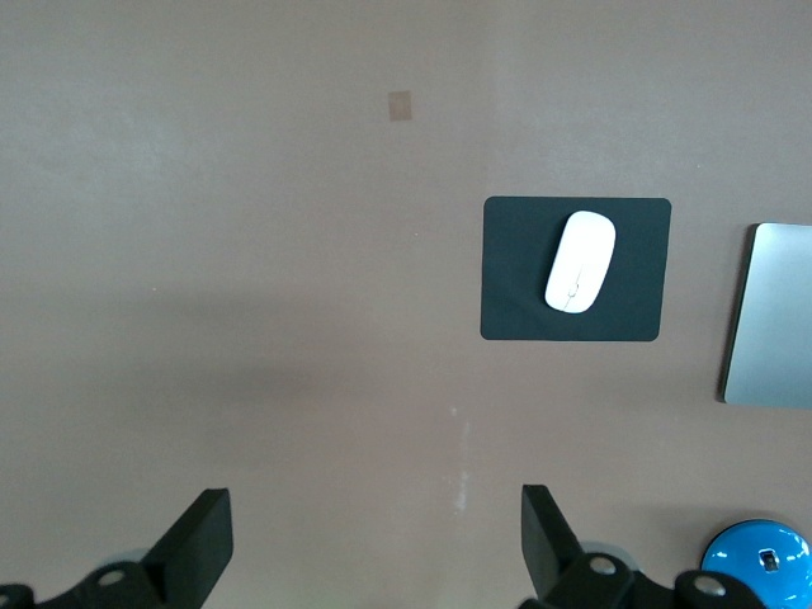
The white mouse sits 0.528 metres from the camera.
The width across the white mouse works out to 0.059 metres.
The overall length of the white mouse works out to 0.111 metres.
